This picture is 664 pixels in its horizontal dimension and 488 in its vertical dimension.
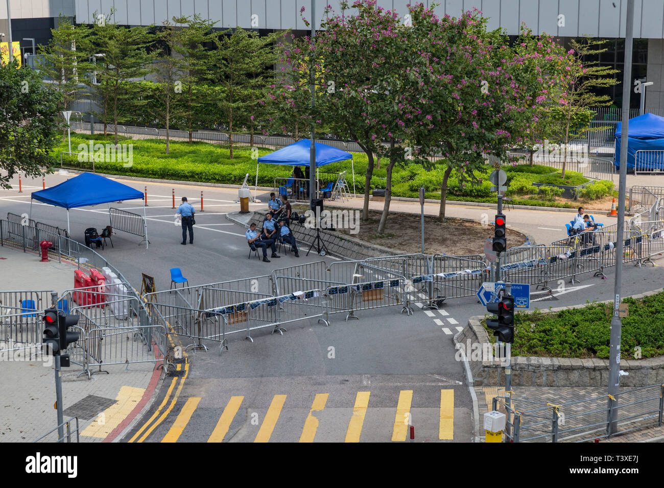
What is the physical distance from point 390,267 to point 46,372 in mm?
10663

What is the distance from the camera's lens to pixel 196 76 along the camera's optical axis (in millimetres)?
49969

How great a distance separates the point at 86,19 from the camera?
56.0 metres

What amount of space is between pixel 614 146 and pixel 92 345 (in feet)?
118

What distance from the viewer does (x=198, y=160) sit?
44.4m

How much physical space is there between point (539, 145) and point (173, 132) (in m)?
25.5

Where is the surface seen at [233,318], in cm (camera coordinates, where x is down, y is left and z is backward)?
(187, 247, -1875)

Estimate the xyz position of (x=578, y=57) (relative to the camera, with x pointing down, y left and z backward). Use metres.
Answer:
(-10.85, -14.39, -43.69)

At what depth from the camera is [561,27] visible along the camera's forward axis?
49719 millimetres

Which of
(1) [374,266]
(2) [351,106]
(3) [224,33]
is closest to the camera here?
(1) [374,266]

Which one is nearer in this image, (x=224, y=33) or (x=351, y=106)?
(x=351, y=106)

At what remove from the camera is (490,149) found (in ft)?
85.1

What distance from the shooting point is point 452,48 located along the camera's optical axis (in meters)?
25.3

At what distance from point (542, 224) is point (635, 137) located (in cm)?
1321

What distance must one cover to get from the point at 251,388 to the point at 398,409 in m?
3.17

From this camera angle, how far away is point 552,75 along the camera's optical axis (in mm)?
33406

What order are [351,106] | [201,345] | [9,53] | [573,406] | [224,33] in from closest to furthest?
1. [573,406]
2. [201,345]
3. [351,106]
4. [9,53]
5. [224,33]

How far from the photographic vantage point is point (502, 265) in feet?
72.8

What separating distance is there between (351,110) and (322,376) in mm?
12459

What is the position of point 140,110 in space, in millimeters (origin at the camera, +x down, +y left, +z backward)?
(-9536, 13641, -53312)

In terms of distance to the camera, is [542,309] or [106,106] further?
[106,106]

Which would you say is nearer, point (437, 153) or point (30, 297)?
point (30, 297)

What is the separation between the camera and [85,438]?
13297 millimetres
